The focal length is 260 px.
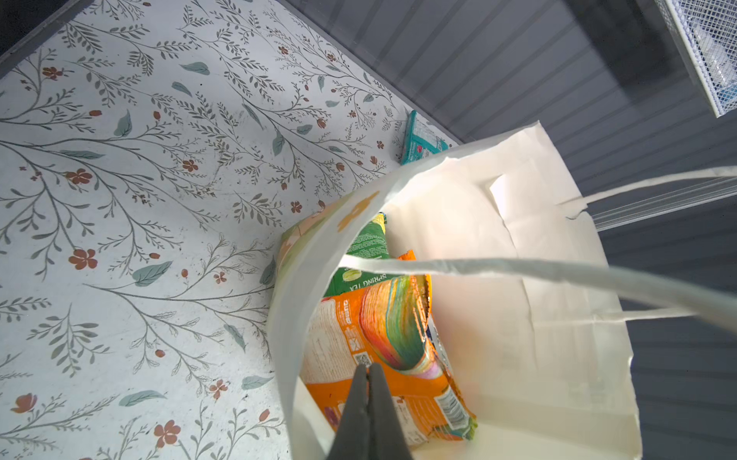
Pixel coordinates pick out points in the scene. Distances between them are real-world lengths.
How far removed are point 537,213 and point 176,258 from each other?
0.337 metres

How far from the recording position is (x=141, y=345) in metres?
0.237

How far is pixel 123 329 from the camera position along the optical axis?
9.21 inches

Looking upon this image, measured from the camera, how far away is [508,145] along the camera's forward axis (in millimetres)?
181

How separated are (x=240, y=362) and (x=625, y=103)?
0.801 meters

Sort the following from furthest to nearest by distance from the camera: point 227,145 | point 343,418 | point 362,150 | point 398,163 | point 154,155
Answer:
point 398,163
point 362,150
point 227,145
point 154,155
point 343,418

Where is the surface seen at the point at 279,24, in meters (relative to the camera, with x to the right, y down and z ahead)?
(-0.150, -0.323, 0.438)

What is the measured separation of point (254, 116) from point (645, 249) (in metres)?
1.019

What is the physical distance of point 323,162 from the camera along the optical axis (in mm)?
407

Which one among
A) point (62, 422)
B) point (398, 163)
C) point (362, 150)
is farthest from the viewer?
point (398, 163)

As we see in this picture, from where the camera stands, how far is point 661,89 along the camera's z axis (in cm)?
49.9

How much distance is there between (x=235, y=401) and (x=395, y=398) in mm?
182

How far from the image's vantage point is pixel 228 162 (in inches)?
12.87

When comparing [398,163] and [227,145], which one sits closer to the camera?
[227,145]

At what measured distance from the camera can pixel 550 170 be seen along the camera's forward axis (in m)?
0.183

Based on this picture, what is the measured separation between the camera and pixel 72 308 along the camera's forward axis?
0.725ft

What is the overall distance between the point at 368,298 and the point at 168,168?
26.9 centimetres

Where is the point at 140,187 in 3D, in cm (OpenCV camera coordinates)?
(-23.8, -4.2, 27.1)

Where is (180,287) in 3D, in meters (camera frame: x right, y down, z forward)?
(-0.192, 0.055, 0.264)

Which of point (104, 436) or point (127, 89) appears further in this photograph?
point (127, 89)

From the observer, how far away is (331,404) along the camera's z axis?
205 mm

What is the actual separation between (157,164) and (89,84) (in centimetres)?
9.8

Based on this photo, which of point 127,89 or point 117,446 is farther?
point 127,89
